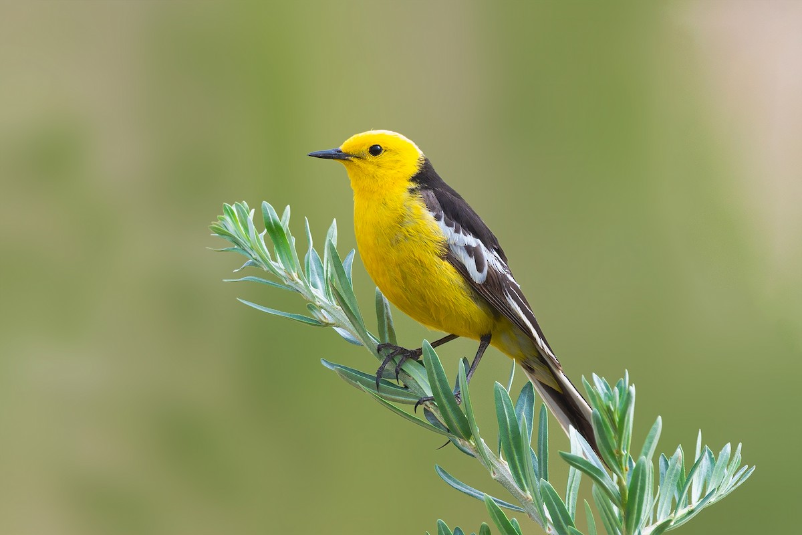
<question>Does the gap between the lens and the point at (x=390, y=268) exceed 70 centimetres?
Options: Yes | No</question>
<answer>No</answer>
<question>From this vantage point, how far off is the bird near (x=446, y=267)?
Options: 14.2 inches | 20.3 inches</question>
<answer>14.2 inches</answer>
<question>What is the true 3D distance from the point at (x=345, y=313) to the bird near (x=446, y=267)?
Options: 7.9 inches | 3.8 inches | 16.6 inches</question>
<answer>3.8 inches</answer>
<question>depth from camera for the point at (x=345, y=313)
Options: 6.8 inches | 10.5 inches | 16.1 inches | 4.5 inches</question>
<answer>10.5 inches</answer>
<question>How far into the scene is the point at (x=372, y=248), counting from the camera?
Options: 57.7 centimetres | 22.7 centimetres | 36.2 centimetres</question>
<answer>36.2 centimetres</answer>
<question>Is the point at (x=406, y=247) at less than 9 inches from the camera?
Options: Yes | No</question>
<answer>No</answer>
